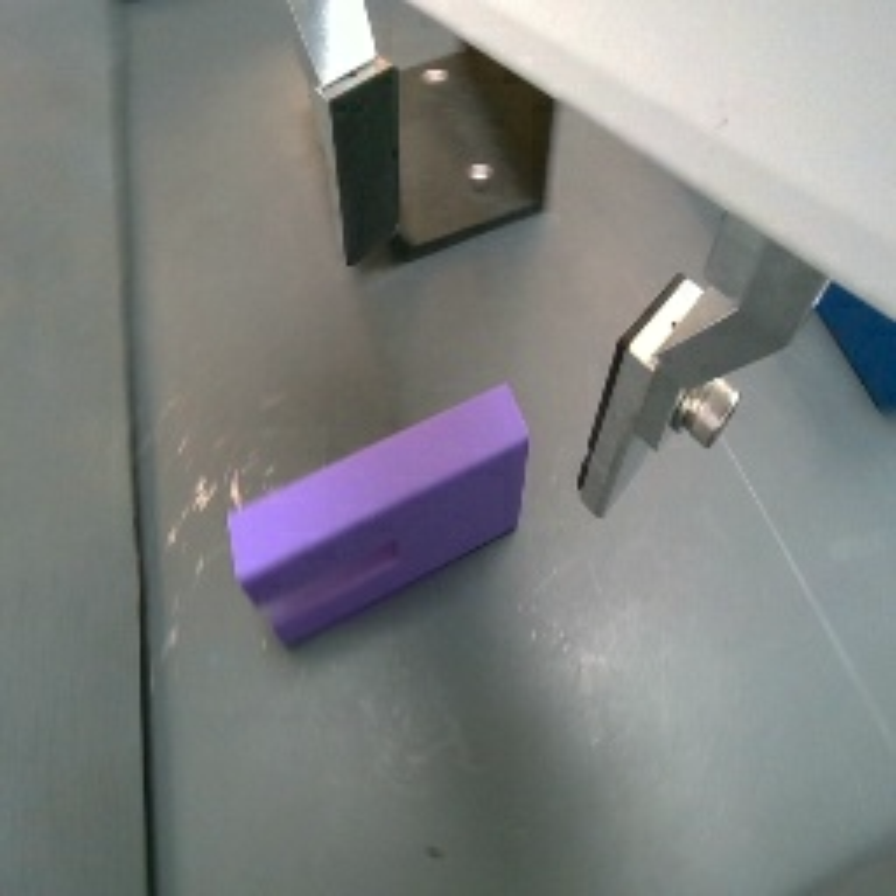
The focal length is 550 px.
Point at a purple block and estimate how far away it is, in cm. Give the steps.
Location: (320, 547)
Edges: (245, 586), (527, 445)
Apparent span = √((527 - 245)² + (586 - 445)²) = 315 px
Actual span ≈ 9.7 cm
Depth = focal length · actual span / apparent span = 550 · 9.7 / 315 = 16.9 cm
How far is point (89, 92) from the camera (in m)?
0.335
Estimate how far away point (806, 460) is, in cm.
23.5
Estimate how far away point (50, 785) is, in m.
0.169
